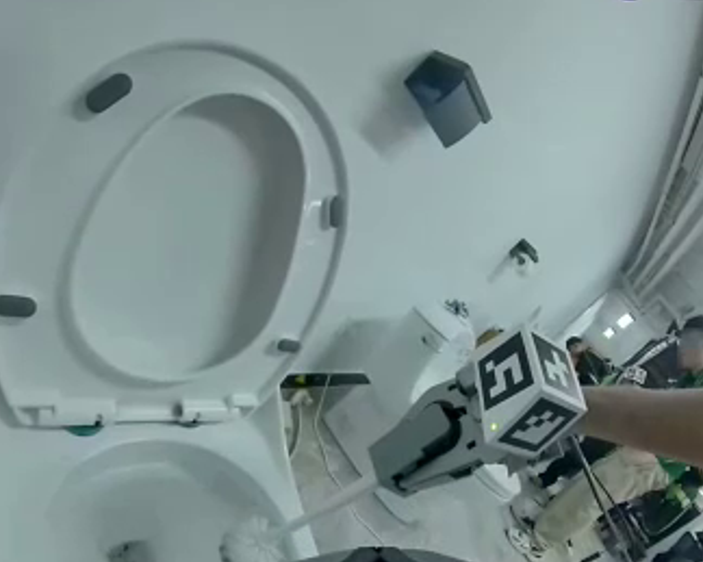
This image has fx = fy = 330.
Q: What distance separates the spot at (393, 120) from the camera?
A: 770 mm
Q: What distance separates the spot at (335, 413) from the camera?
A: 1255 mm
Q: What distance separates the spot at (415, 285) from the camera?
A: 1305 mm
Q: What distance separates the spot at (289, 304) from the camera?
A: 432 mm
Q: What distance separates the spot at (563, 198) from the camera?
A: 1483 mm
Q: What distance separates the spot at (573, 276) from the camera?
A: 2497 mm
